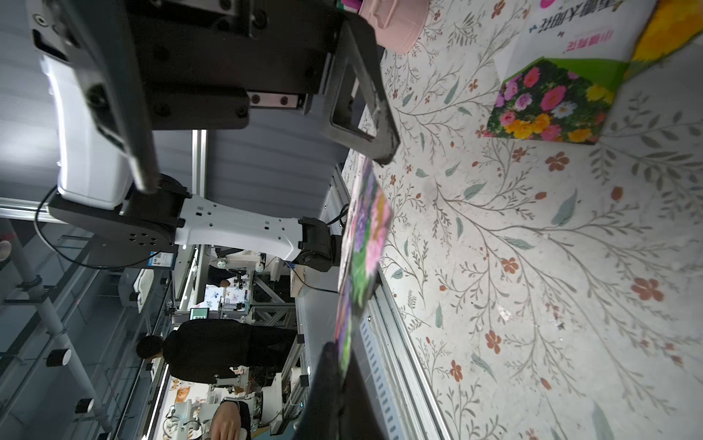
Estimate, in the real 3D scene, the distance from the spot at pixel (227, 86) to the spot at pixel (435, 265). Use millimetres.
302
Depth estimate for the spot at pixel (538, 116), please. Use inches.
9.1
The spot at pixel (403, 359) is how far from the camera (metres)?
0.369
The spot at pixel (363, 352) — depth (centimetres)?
47.9
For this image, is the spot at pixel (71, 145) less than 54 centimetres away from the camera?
yes
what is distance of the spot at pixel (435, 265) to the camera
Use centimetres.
33.2
